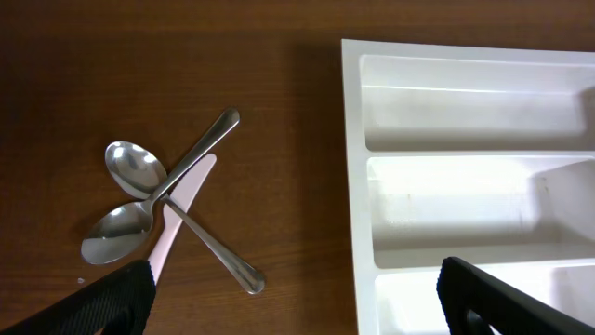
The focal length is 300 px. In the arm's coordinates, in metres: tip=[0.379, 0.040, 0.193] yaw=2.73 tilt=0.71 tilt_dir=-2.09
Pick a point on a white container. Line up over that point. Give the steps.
White container: at (469, 117)
Spot straight below the gripper: (277, 255)
Offset right in the picture ~ 0.218 m
Offset up in the picture ~ 0.153 m
Picture right, in the arm's axes = (cos(yaw), sin(yaw)) = (cos(2.73), sin(2.73)) = (-0.916, 0.400)
Picture up, in the arm's axes = (-sin(yaw), cos(yaw)) = (-0.400, -0.916)
Move = offset right * picture right + offset up * picture up = 0.218 * (-0.916, 0.400) + 0.153 * (-0.400, -0.916) = (-0.261, -0.053) m
New position = tip + move = (0.379, 0.040) + (-0.261, -0.053) = (0.118, -0.013) m
Distance to move = sqrt((-0.261)**2 + (-0.053)**2) = 0.266 m
Lined up before the move (within 0.02 m)? 0.266 >= 0.02, so no
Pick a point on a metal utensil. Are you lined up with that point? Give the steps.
Metal utensil: at (137, 170)
Spot straight below the gripper: (277, 255)
Offset right in the picture ~ -0.134 m
Offset up in the picture ~ 0.077 m
Picture right, in the arm's axes = (cos(yaw), sin(yaw)) = (cos(2.73), sin(2.73)) = (-0.916, 0.400)
Picture up, in the arm's axes = (-sin(yaw), cos(yaw)) = (-0.400, -0.916)
Move = offset right * picture right + offset up * picture up = -0.134 * (-0.916, 0.400) + 0.077 * (-0.400, -0.916) = (0.092, -0.124) m
New position = tip + move = (0.379, 0.040) + (0.092, -0.124) = (0.471, -0.084) m
Distance to move = sqrt(0.092**2 + (-0.124)**2) = 0.154 m
Lined up (within 0.02 m)? 0.154 >= 0.02, so no
